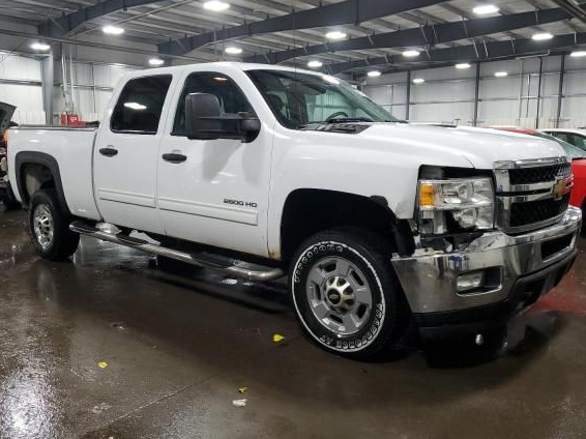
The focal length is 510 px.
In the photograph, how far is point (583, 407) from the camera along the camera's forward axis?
8.99ft

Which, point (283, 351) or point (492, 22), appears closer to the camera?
point (283, 351)

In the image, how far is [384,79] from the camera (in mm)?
27908

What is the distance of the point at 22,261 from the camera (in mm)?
5809

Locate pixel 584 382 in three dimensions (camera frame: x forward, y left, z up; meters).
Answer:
(3.02, -1.72, -0.96)

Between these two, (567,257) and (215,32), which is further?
(215,32)

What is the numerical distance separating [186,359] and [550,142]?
2878mm

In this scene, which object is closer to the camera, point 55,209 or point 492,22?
point 55,209

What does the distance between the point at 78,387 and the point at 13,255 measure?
3887mm

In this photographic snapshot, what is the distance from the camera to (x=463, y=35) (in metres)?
16.2

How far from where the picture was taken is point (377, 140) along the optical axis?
2.99m

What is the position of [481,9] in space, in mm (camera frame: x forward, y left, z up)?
(13868, -5193, 5763)

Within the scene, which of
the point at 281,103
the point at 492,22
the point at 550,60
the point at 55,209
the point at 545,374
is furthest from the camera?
the point at 550,60

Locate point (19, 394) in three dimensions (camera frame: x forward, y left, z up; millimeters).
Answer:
(2837, 1521, -974)

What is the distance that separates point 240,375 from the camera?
10.1 ft

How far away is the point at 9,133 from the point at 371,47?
14.8 meters

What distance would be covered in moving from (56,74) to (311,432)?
1933 centimetres

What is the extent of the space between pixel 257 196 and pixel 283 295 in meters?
1.43

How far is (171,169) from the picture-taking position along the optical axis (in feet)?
13.2

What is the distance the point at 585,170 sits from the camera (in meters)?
6.86

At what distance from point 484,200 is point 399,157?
0.52m

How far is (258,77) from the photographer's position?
3.83 meters

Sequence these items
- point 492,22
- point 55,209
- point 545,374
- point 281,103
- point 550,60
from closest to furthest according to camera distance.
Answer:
point 545,374, point 281,103, point 55,209, point 492,22, point 550,60
